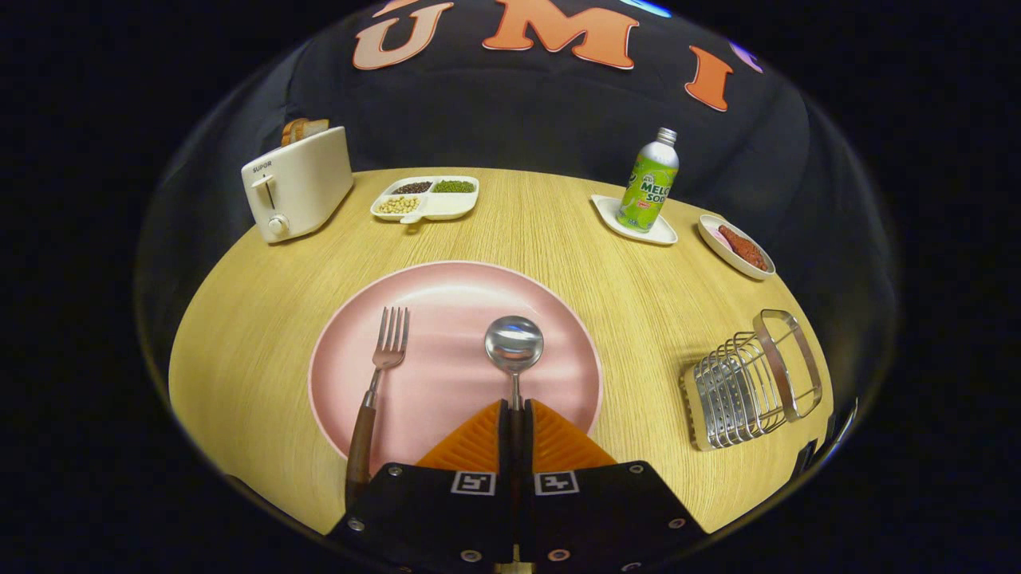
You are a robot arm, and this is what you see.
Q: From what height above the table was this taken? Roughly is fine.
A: Roughly 178 millimeters.
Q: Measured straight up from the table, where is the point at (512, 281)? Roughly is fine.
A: Roughly 20 millimeters.
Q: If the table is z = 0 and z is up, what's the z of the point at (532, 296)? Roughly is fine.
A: Roughly 15 millimeters.
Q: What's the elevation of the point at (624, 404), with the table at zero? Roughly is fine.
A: Roughly 0 millimeters.
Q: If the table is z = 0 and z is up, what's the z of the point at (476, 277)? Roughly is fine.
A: Roughly 16 millimeters.
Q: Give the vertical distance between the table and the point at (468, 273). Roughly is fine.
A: Roughly 19 millimeters.
